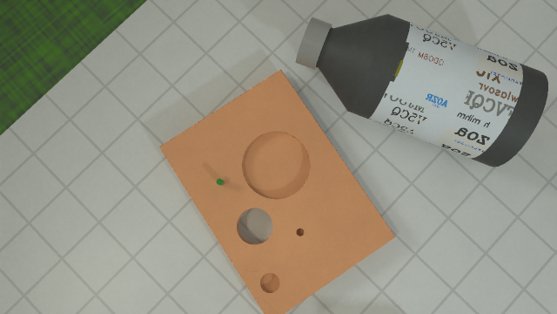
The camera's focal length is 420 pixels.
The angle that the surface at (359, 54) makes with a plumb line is 53 deg.
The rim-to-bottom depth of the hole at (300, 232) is 0.6 centimetres.
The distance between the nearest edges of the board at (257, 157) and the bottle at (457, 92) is 1.4 centimetres.
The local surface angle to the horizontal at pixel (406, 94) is 37 deg.
